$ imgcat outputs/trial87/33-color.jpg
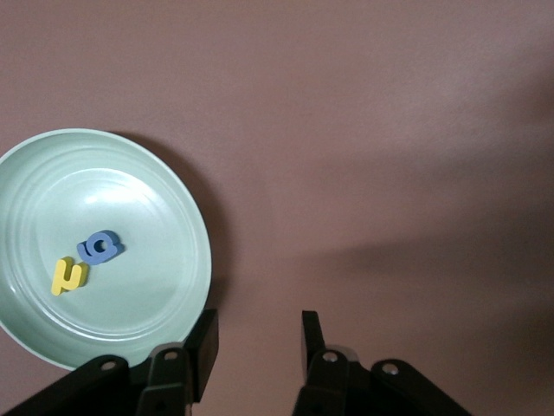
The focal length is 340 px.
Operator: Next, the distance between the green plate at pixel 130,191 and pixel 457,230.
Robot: 0.268 m or so.
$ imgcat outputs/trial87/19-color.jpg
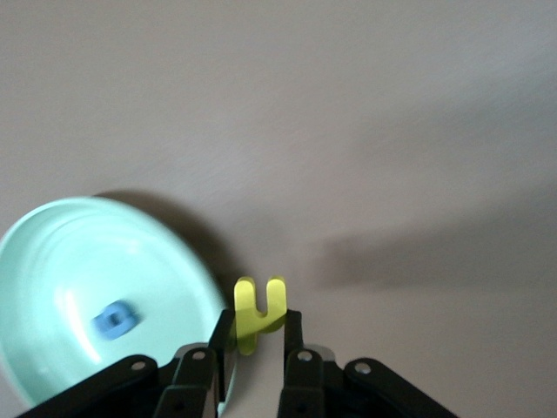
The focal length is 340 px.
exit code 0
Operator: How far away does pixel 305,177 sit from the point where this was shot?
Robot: Roughly 0.212 m.
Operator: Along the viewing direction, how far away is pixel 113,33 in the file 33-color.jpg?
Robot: It's about 0.262 m away.
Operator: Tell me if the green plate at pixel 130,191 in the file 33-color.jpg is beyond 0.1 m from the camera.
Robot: yes
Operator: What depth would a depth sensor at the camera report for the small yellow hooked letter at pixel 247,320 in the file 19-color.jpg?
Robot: About 0.147 m.
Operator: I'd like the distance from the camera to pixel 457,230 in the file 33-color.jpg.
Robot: Pixel 457,230 in the file 33-color.jpg sits about 0.269 m away.
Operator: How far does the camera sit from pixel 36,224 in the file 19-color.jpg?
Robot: Looks like 0.241 m.
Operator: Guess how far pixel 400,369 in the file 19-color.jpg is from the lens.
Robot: About 0.220 m.
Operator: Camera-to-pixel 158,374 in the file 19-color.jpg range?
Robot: 0.112 m or so.
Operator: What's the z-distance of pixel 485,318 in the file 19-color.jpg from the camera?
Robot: Maybe 0.203 m.
